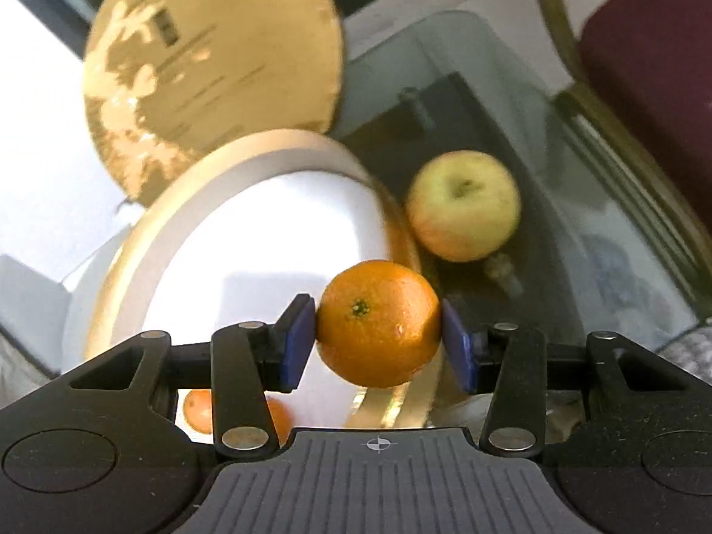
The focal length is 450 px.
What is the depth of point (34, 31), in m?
0.46
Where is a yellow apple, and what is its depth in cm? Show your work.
Position in the image: (463, 206)
Opposite edges: (414, 233), (513, 178)
Apparent size = √((513 − 414)² + (233 − 178)²) = 113 px
True size ≈ 7.7 cm
Distance = focal length × true size ÷ apparent size = 450 × 7.7 ÷ 113 = 30.7 cm
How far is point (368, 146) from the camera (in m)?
0.51
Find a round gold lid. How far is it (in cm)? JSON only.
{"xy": [217, 39], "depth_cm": 44.3}
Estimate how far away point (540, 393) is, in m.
0.07
